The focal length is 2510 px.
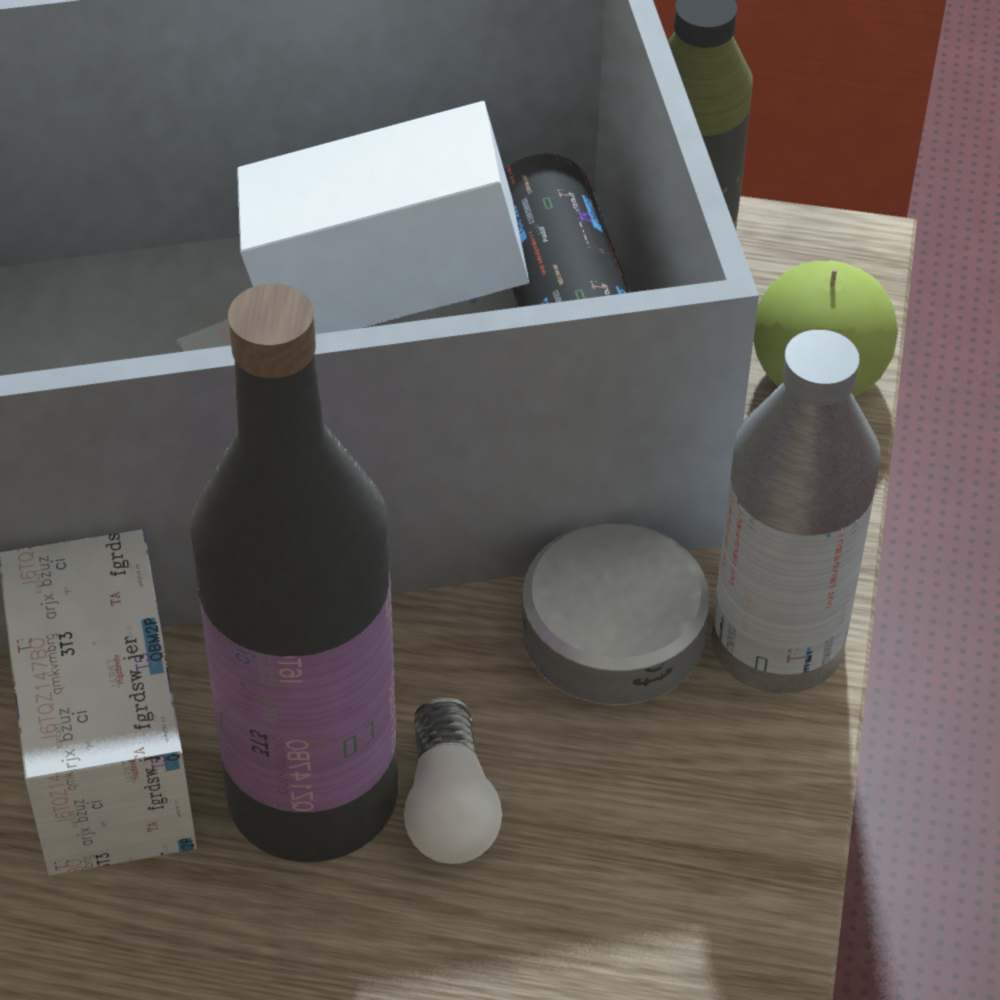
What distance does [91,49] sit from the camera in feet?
4.00

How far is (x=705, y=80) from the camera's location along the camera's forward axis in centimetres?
124.0

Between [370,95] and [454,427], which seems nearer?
[454,427]

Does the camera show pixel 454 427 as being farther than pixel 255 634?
Yes

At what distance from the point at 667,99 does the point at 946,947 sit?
3.461 feet

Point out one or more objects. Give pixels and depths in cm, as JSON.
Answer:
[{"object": "can", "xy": [614, 613], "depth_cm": 113.3}, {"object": "box", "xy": [95, 703], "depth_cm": 105.0}]

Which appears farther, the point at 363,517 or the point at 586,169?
the point at 586,169

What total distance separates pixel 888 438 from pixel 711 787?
0.23m

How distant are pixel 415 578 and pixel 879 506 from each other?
9.06 inches

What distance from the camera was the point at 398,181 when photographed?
1.15m

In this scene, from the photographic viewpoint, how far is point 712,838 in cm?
109.8

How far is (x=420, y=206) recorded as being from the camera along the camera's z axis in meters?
1.13

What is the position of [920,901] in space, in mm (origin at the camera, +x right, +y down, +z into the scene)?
(341, 326, 2041)

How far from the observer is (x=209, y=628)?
3.249 ft

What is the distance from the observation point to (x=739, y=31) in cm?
169.8

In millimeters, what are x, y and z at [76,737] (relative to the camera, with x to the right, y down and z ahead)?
(-175, 98, 1039)

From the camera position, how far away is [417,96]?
128.1 cm

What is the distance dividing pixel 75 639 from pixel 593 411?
9.69 inches
